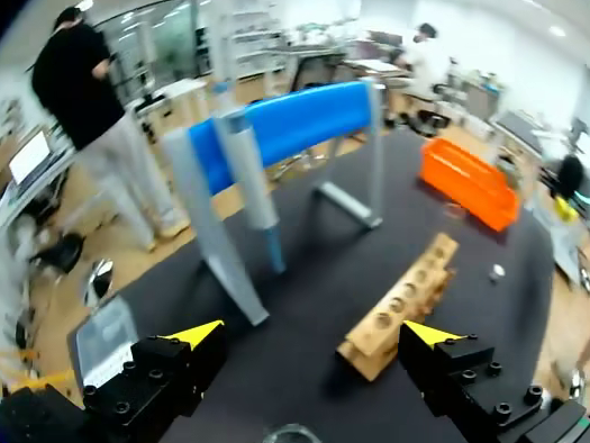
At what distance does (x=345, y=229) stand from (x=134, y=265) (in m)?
1.48

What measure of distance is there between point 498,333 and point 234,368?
0.47 m

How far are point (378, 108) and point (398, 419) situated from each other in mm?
460

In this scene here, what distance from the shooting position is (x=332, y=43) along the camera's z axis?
2.18 m

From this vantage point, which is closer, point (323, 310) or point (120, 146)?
point (323, 310)

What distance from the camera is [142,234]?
1.29 m

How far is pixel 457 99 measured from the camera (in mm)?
2736

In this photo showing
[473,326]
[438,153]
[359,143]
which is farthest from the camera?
[359,143]

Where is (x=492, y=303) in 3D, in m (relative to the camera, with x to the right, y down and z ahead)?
(0.386, 0.154, 0.328)

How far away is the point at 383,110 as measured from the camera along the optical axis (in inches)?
96.15

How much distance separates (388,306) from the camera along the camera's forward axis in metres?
0.26

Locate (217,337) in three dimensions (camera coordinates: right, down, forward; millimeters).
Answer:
(-37, 54, 98)

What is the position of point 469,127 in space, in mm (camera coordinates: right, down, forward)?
(2470, -1423, 2583)

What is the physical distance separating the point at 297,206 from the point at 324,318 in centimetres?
24.4

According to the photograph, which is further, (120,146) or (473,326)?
(120,146)

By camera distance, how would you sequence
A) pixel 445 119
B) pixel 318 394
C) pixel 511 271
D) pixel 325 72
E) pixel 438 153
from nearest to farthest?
pixel 318 394 < pixel 511 271 < pixel 438 153 < pixel 325 72 < pixel 445 119

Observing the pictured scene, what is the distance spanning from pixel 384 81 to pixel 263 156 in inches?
101.69

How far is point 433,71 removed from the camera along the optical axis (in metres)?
1.77

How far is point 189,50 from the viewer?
12.534 ft

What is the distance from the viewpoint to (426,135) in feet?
5.52

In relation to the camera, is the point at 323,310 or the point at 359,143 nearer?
the point at 323,310

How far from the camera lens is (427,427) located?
204mm

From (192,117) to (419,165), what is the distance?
2.95 metres
